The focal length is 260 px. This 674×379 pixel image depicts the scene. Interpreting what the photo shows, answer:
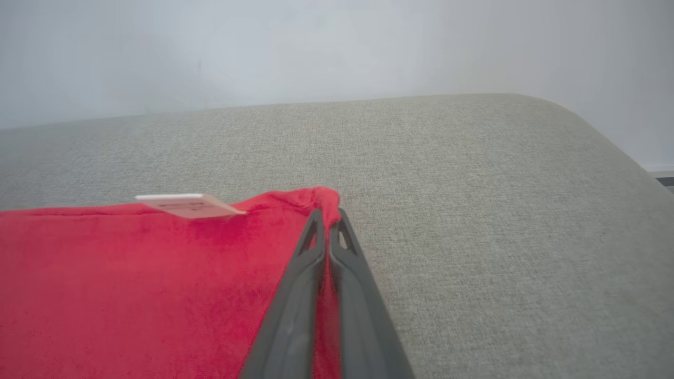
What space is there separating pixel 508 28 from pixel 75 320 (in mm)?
544

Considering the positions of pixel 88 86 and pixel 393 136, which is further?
pixel 88 86

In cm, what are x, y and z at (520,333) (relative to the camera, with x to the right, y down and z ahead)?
(8.2, 5.6, 11.5)

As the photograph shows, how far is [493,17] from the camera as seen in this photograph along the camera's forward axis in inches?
13.84

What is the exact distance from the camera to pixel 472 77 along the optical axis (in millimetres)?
407

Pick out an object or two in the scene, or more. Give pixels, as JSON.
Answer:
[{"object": "small white tag", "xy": [184, 203]}]

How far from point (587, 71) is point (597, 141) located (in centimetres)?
28.7

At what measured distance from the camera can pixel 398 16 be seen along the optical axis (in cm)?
34.9

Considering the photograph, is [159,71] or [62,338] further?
[159,71]

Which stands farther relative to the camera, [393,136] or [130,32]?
[130,32]

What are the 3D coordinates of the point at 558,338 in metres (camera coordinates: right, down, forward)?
(0.100, 0.059, 0.113)

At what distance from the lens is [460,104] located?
277 millimetres

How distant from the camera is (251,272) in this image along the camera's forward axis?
0.13 meters

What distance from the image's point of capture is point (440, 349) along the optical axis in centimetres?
11.1

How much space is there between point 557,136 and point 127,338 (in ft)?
1.12

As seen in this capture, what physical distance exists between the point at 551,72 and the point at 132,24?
0.63 meters

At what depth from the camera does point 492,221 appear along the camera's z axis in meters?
0.16

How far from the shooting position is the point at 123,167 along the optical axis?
20.2 cm
